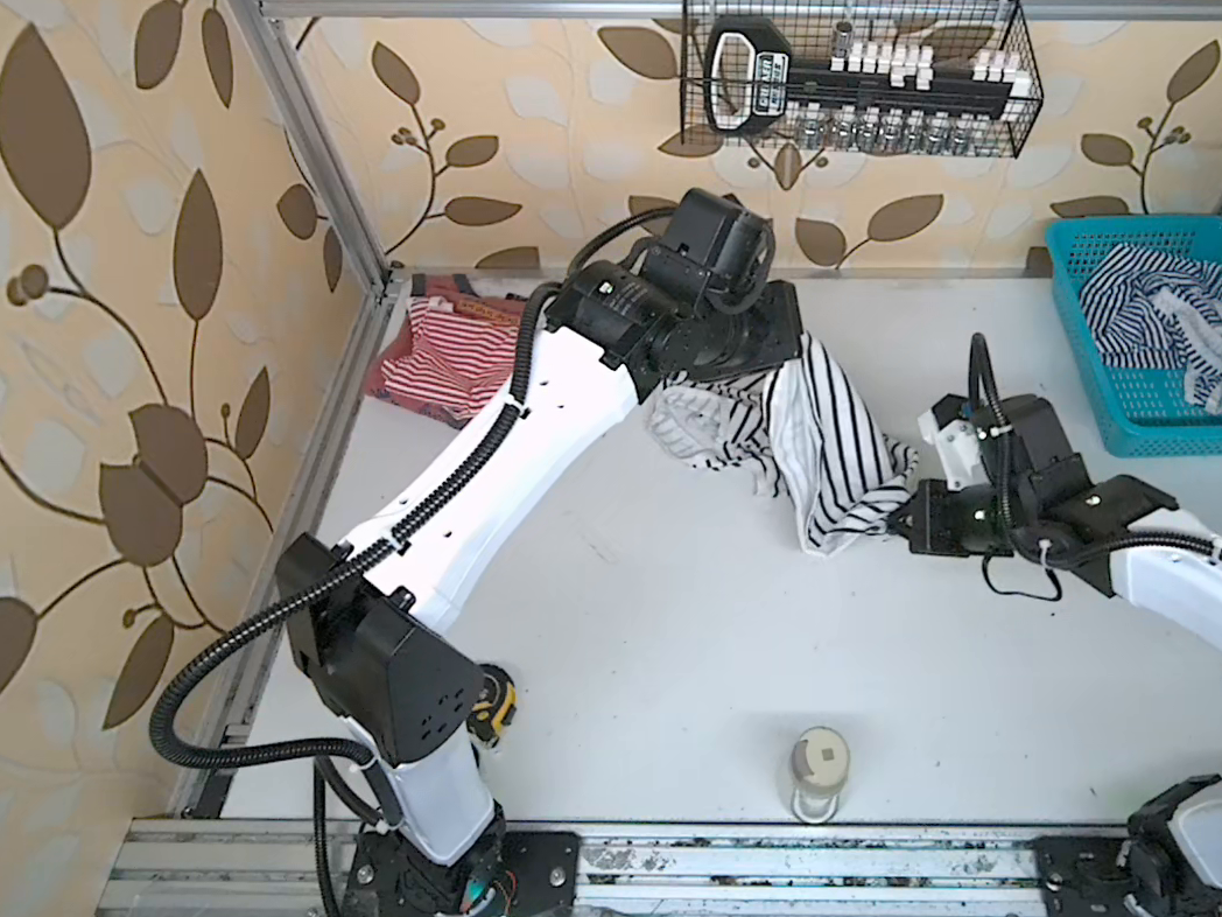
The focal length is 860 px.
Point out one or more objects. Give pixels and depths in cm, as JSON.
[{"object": "navy striped tank top", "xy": [1144, 309], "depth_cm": 113.8}, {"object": "aluminium front rail", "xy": [661, 914], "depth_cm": 74.1}, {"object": "small white jar", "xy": [821, 757], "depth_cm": 72.2}, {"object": "black tool set in basket", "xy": [849, 90], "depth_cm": 85.1}, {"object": "teal plastic basket", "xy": [1192, 341], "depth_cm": 109.4}]
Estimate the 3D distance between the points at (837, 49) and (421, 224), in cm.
67.2
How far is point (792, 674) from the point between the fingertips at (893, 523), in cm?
19.6
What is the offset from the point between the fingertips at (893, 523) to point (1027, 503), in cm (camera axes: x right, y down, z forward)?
6.6, -5.3, -20.0
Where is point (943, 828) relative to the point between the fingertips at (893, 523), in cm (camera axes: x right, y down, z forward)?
3.2, 26.5, -7.6
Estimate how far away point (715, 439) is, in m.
1.031
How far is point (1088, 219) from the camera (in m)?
1.154
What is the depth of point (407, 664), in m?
0.428
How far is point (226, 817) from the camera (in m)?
0.797
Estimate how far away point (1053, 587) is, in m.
0.710
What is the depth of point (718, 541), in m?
0.971
